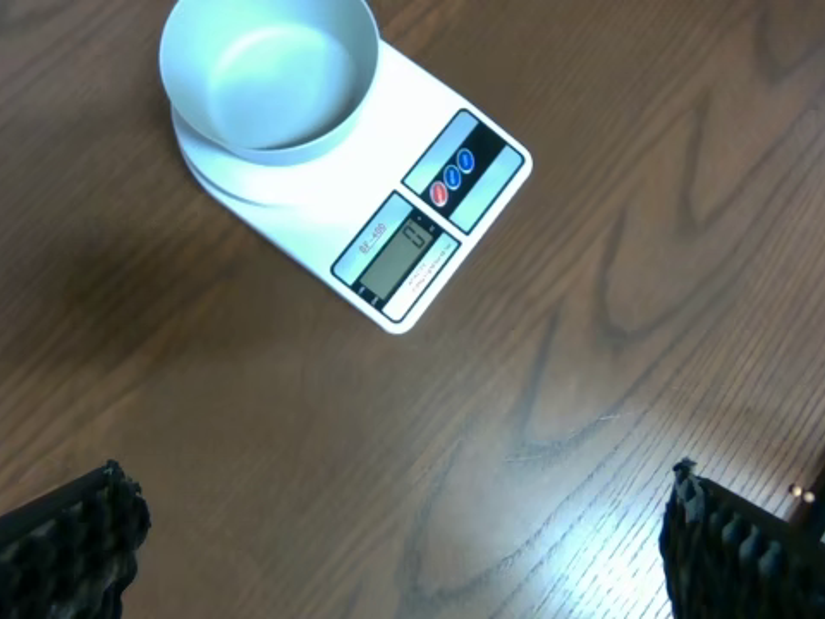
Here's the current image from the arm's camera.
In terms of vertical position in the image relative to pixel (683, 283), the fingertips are further down.
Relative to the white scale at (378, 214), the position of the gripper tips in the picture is lower.
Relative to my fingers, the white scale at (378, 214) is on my left.
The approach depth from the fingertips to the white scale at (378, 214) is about 11in.
